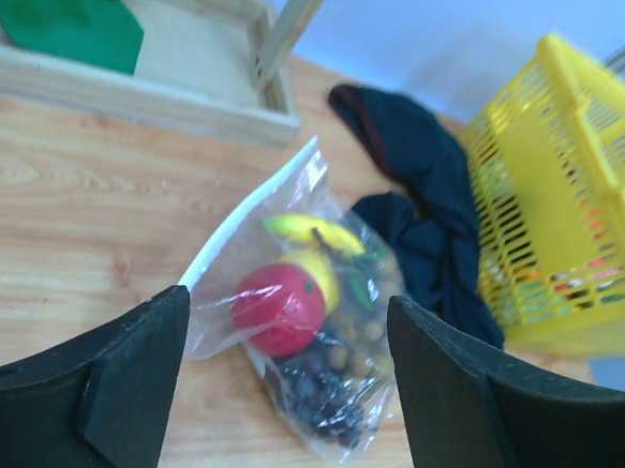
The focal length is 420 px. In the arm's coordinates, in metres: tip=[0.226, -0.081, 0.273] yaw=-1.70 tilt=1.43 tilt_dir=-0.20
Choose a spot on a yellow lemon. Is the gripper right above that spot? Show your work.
Yellow lemon: pixel (316, 265)
Going straight down, the gripper lands at: (137, 410)
Gap right in the picture ~ 0.115 m
Gap up in the picture ~ 0.125 m
Picture right, in the arm's axes = (cos(yaw), sin(yaw)) = (cos(-1.70), sin(-1.70)) = (-0.129, -0.992)
Picture up, in the arm's axes = (-sin(yaw), cos(yaw)) = (0.992, -0.129)
Move = gap right * picture right + gap up * picture up = 0.115 * (-0.129, -0.992) + 0.125 * (0.992, -0.129) = (0.109, -0.130) m
Target = tip + move = (0.226, -0.081) + (0.109, -0.130) = (0.335, -0.211) m
Length of the move = sqrt(0.109**2 + (-0.130)**2) = 0.170 m
Lined up (within 0.02 m)? 0.170 >= 0.02, so no
